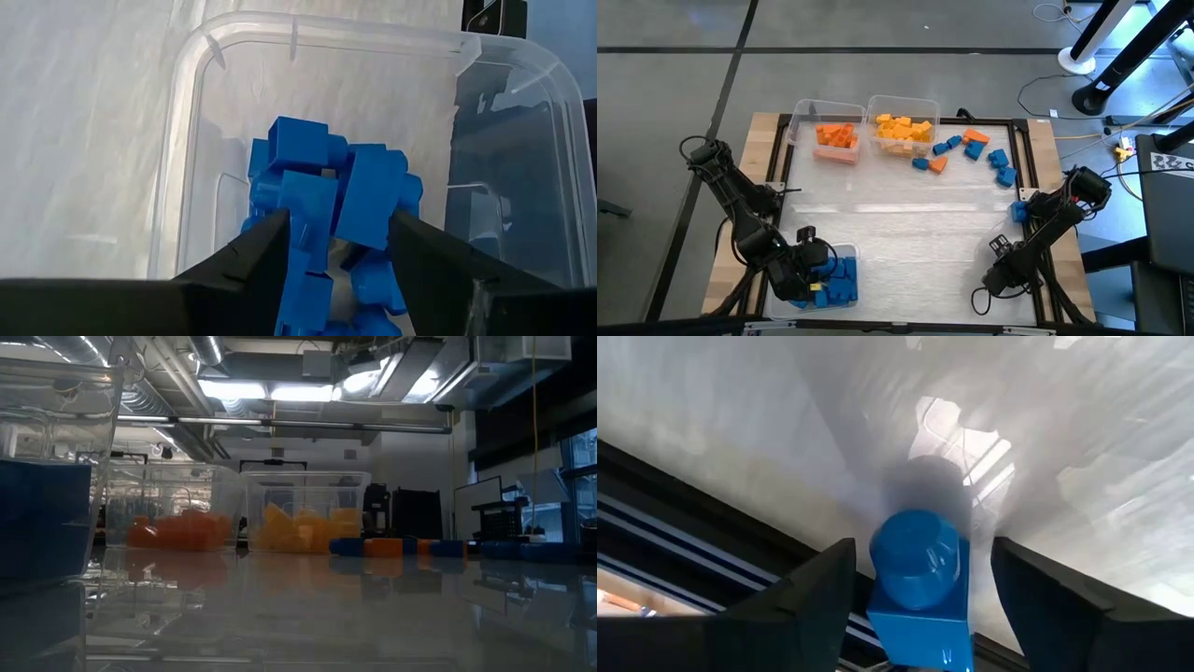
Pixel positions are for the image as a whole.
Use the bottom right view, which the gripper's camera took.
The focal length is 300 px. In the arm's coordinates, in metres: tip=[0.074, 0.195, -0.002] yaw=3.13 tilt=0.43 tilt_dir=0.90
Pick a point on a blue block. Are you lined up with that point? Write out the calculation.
Blue block: at (919, 582)
Going straight down, the gripper lands at: (923, 555)
Error right in the image ≈ 0.002 m
Error up in the image ≈ 0.014 m, ignoring height (the point only appears below the landing spot because of the viewpoint)
Image right, in the arm's axes = (cos(yaw), sin(yaw)) = (cos(3.13), sin(3.13)) = (-1.000, 0.012)
Image up, in the arm's axes = (-sin(yaw), cos(yaw)) = (-0.012, -1.000)
Move = error right × image right + error up × image up = 0.002 × (-1.000, 0.012) + 0.014 × (-0.012, -1.000) = (-0.002, -0.014) m
Goal = tip + move = (0.074, 0.195) + (-0.002, -0.014) = (0.072, 0.181) m
Distance to move = √((-0.002)² + (-0.014)²) = 0.014 m
Lined up (within 0.02 m)? 0.014 < 0.02, so yes
